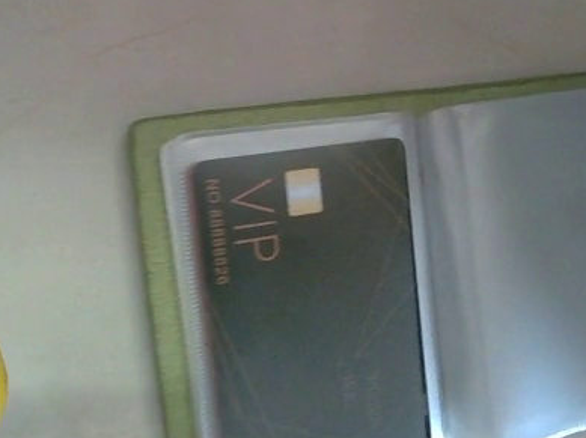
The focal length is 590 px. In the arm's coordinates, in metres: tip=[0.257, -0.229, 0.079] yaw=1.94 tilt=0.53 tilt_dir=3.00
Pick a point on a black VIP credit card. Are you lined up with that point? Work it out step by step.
Black VIP credit card: pixel (312, 313)
Spot straight below the gripper: (238, 284)
Gap right in the picture: about 0.019 m
Gap up in the picture: about -0.009 m
Picture right, in the arm's axes = (cos(yaw), sin(yaw)) = (cos(1.94), sin(1.94)) = (-0.361, 0.933)
Picture up, in the arm's axes = (-sin(yaw), cos(yaw)) = (-0.933, -0.361)
Move = gap right * picture right + gap up * picture up = 0.019 * (-0.361, 0.933) + (-0.009) * (-0.933, -0.361) = (0.002, 0.021) m
Target = tip + move = (0.257, -0.229) + (0.002, 0.021) = (0.259, -0.208) m
Length of the move = sqrt(0.002^2 + 0.021^2) = 0.021 m
Lined up (within 0.02 m)? 0.021 >= 0.02, so no
